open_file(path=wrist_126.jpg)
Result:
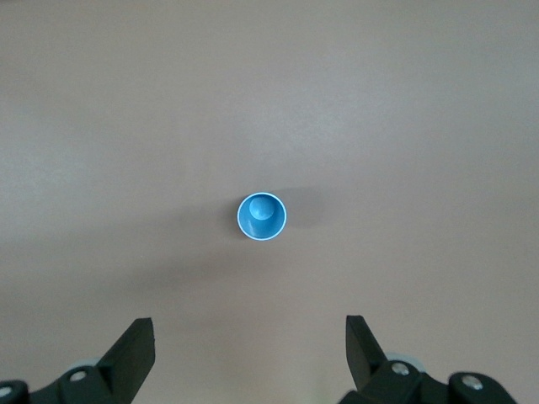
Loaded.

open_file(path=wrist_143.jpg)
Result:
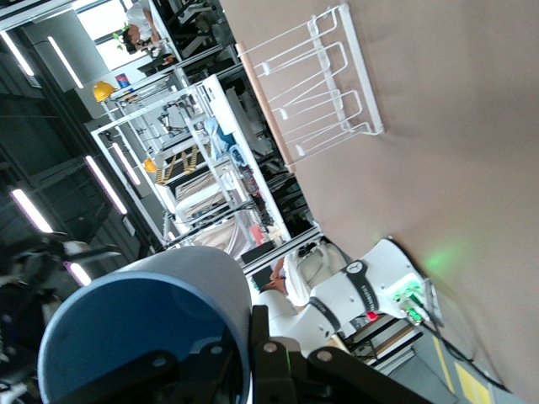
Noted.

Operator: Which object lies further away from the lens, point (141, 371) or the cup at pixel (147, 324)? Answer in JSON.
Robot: {"value": "cup at pixel (147, 324)"}
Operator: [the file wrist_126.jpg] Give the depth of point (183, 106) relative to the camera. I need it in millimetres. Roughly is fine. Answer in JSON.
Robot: {"value_mm": 592}
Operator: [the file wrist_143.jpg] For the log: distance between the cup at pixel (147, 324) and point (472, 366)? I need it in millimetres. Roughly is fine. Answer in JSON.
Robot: {"value_mm": 832}
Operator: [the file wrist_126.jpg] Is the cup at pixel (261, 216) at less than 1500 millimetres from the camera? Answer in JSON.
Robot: {"value": true}
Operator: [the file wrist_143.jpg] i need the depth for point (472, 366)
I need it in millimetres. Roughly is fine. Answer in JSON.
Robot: {"value_mm": 746}
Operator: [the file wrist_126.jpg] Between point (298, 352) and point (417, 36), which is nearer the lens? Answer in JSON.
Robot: {"value": "point (417, 36)"}
